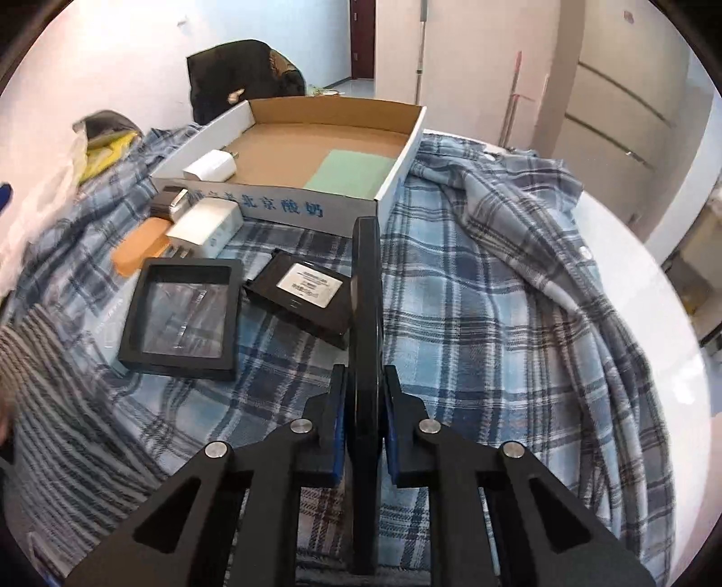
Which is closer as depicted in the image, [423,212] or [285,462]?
[285,462]

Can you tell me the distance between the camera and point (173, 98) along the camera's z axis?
1141mm

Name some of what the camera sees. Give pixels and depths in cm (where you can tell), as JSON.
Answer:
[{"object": "cardboard box", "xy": [316, 140], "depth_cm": 26.9}, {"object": "white round table", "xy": [654, 316]}, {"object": "plaid cloth", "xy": [497, 294], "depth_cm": 16.4}, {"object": "black remote", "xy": [366, 280], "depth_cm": 11.7}, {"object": "labelled black box", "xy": [307, 289], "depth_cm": 14.5}]

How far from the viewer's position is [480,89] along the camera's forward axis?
40.35 inches

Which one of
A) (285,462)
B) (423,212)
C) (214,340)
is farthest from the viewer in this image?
(423,212)

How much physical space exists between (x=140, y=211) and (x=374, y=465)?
327 millimetres

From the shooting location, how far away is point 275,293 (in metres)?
0.145

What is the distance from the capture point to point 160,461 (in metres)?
0.099

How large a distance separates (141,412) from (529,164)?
1.277 feet

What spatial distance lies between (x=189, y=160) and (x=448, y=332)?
30.9cm

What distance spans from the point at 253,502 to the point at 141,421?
0.118 meters

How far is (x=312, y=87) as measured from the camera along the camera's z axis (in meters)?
2.536

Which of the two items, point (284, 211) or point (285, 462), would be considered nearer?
point (285, 462)

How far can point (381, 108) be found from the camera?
0.828 feet

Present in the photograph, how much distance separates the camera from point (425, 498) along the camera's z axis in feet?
0.332

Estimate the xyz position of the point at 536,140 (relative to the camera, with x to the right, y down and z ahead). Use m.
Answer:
(0.907, -0.827, 1.032)

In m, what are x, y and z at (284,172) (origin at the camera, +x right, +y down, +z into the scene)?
(-0.072, -0.123, 0.238)

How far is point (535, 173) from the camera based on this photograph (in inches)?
8.71
